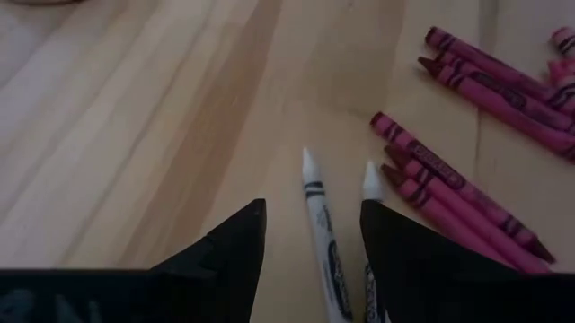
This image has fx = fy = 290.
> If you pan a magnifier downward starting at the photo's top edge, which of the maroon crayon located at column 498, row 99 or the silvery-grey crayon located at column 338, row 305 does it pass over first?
the maroon crayon
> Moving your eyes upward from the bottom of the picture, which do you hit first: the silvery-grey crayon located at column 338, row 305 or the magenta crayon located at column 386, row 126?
the silvery-grey crayon
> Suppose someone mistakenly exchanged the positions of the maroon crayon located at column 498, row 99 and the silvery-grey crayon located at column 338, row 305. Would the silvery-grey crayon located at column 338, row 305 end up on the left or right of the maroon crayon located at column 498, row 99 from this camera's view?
right
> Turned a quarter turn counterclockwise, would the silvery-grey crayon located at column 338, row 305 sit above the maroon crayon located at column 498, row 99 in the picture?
no
